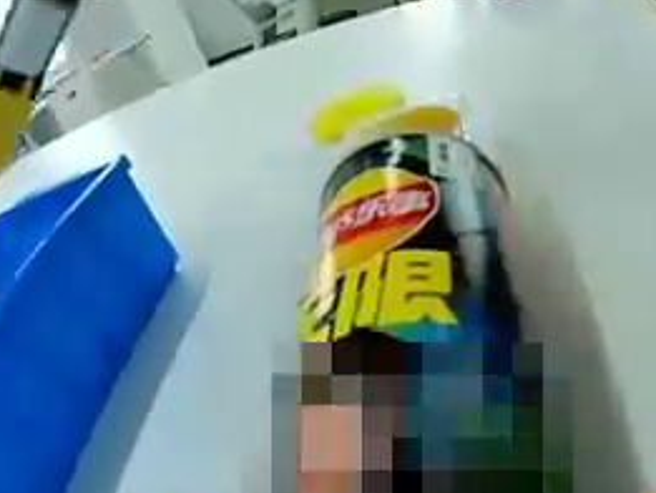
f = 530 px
Compare the chip container at (413, 280) with the box at (3, 378): which one is closer to the camera? Format: JSON
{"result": "chip container"}
Which is farther from the spot the photo was taken from, the point at (184, 16) or the point at (556, 8)? Format: JSON
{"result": "point at (184, 16)"}
Depth estimate for the point at (252, 119), please. I need it in cm. Format: JSON
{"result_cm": 48.6}
What depth would a depth sensor at the camera report for the point at (513, 51), in cm? Format: JSON
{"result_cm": 38.5}
How much more remote from the camera is the point at (287, 237) than the point at (438, 333), in cm? Format: JSON
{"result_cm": 18.4}
Judging from the image, how far is the point at (287, 237) from the box at (3, 378), in cm? Format: JSON
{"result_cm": 16.3}
Tell me how far into the scene the point at (614, 456) sits, measured from the camera. I need it in cm. Format: JSON
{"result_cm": 12.1}
How far from the chip container at (413, 280) is the point at (513, 51), in cm? Format: JSON
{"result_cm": 34.3}
